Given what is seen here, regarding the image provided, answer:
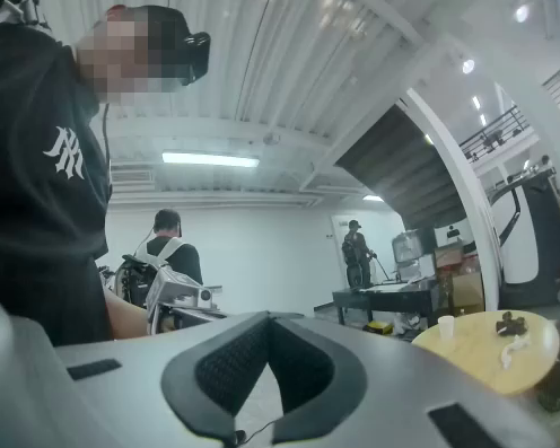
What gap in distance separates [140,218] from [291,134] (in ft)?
9.11

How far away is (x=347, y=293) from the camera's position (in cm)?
149.3

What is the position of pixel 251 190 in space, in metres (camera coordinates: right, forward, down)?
(-0.554, 3.242, -0.660)

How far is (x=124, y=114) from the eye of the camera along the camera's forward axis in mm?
1246

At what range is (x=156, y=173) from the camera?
2.19 m

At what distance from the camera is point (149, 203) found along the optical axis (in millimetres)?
2519

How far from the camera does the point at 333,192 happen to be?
341.2 cm

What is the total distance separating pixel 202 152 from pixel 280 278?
2.37 meters

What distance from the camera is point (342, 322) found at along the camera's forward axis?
60.77 inches

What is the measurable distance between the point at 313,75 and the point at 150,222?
10.291 feet

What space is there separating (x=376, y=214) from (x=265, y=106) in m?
4.26

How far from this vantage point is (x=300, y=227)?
11.606ft

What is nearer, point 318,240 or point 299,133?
point 299,133

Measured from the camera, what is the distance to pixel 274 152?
7.998 feet

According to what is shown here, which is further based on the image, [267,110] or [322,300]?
[322,300]

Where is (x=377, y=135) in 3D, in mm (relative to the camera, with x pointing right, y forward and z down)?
(1370, 2085, -1221)

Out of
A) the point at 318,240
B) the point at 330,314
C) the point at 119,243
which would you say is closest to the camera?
the point at 119,243

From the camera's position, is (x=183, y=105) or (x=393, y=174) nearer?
(x=183, y=105)

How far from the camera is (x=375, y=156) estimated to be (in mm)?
2355

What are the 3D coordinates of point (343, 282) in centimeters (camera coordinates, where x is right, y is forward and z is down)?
(138.3, 348.3, 125.5)

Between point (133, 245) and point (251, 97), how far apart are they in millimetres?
2787

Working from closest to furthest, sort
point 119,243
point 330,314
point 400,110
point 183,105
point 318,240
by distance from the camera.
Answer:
point 183,105 → point 400,110 → point 119,243 → point 330,314 → point 318,240

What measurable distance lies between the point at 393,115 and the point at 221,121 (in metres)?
2.10
